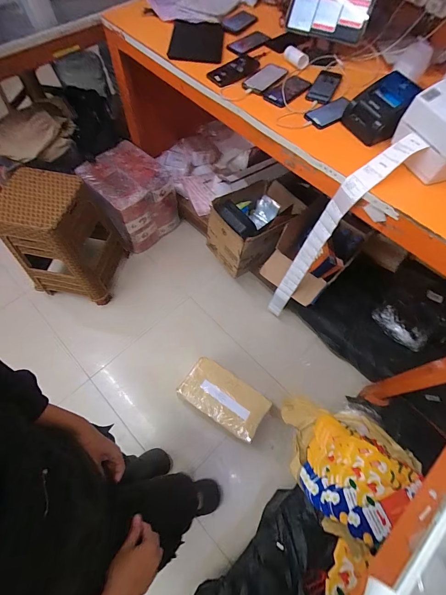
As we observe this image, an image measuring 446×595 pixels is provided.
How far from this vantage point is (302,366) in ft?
4.643

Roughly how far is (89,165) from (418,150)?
4.568 ft

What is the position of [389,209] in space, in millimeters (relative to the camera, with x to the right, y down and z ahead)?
(407, -216, 723)

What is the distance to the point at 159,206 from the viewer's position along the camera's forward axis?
1536 millimetres

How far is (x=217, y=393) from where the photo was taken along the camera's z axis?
113.4cm

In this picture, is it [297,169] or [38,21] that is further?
[38,21]

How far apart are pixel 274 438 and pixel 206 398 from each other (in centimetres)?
37.0

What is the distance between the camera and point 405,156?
2.347 feet

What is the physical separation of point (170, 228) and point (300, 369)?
3.406 ft

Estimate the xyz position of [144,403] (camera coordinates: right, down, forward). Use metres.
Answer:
(-0.365, 0.493, 1.375)

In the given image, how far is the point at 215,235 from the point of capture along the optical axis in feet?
4.372

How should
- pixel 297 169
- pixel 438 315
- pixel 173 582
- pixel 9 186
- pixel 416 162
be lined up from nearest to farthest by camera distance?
pixel 416 162
pixel 297 169
pixel 173 582
pixel 9 186
pixel 438 315

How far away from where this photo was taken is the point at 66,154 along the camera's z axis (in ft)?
4.592

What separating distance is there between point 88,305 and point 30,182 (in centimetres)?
59.2

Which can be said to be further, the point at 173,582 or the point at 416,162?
the point at 173,582

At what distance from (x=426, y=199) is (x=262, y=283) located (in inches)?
33.48

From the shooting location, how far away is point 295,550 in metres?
0.922

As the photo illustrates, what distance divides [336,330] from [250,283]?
0.479 m

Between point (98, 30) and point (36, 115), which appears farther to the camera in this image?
point (36, 115)

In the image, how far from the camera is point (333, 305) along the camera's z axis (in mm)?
1437

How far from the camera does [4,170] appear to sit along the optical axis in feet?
4.015

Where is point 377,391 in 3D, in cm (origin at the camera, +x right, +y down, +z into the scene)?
(60.9, 37.2, 116.9)

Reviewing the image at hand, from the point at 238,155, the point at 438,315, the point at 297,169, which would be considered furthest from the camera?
the point at 238,155
